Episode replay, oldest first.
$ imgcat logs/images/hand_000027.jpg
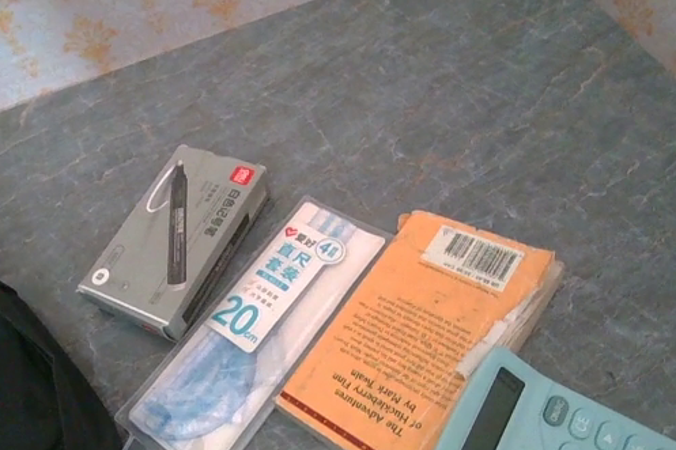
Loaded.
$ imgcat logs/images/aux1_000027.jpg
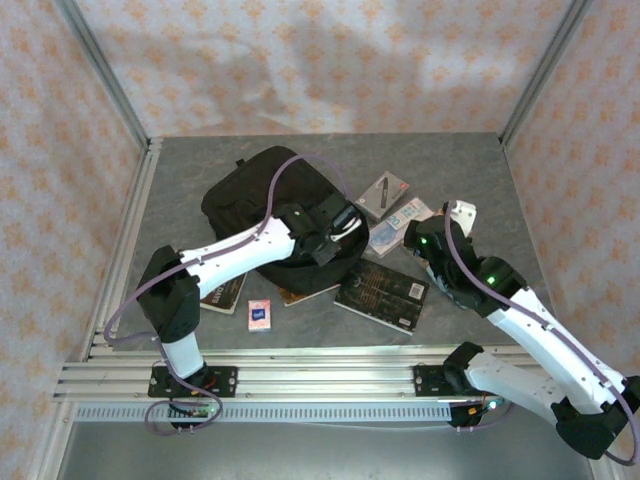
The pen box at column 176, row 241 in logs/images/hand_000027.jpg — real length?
It's 15.0 cm long.
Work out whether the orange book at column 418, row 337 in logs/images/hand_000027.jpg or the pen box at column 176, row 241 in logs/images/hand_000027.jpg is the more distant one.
That's the pen box.
